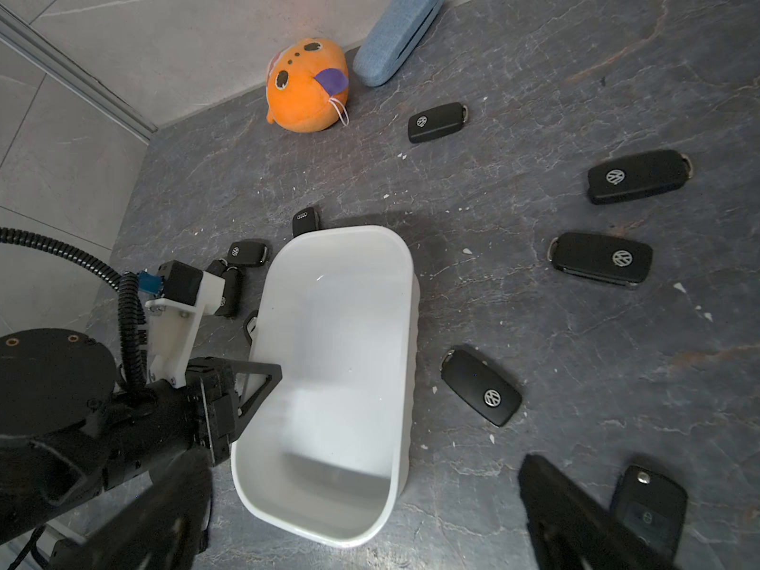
Which sideways direction is away from the orange plush toy for the gripper, left or right? -> right
Toward the key at 653,173, how far does the orange plush toy at 308,72 need to go in each camera direction: left/right, up/down, forward/back? -> 30.7 cm to the right, 15.6 cm down, 12.7 cm back
